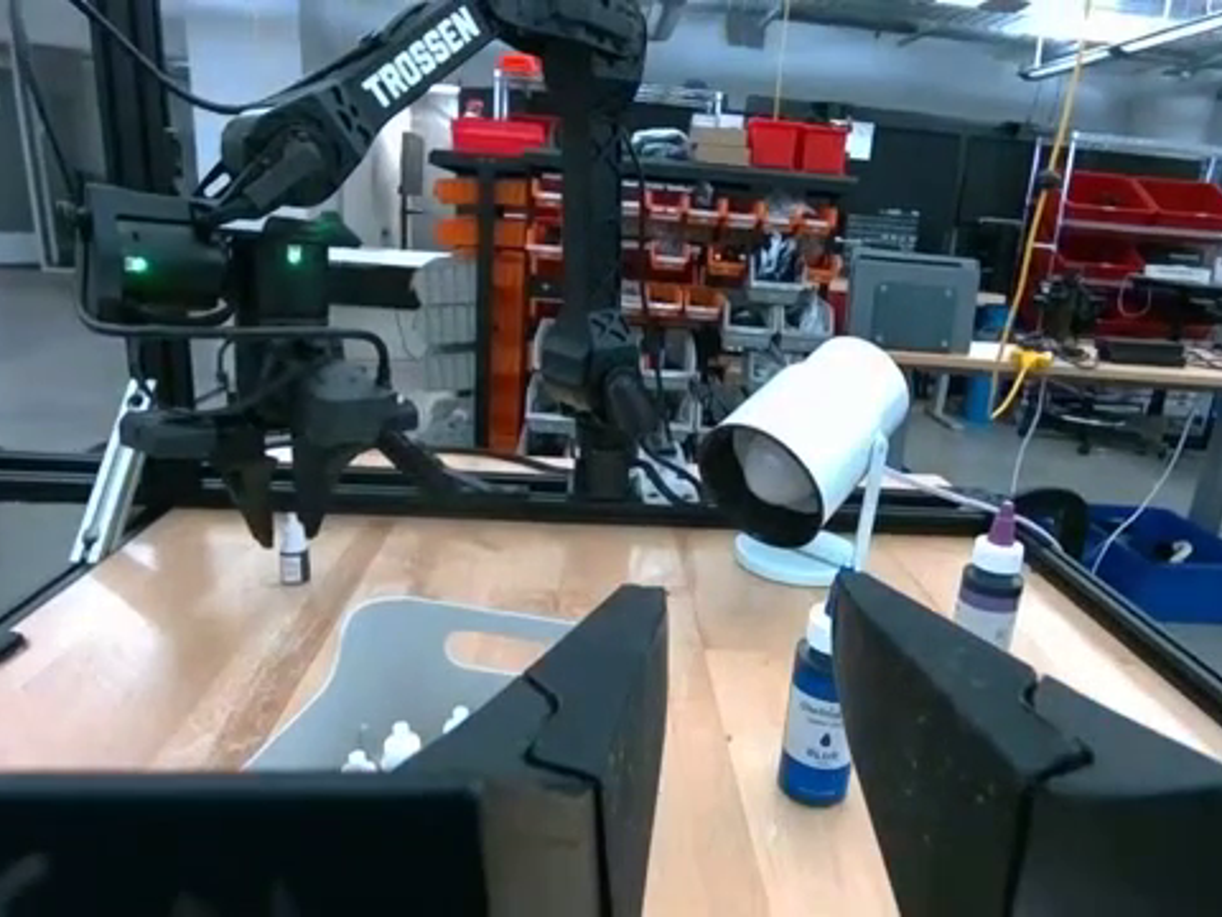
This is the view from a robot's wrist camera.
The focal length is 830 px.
Tell me the actual length of the white lamp. Measure in m. Tell me briefly.
0.181m or so.
I want the one farther from the camera, the white lamp or the bottle at (815, 765). Tell me briefly.
The white lamp is the farther one.
Is the width of the white lamp above 0.2m? (yes/no)
No
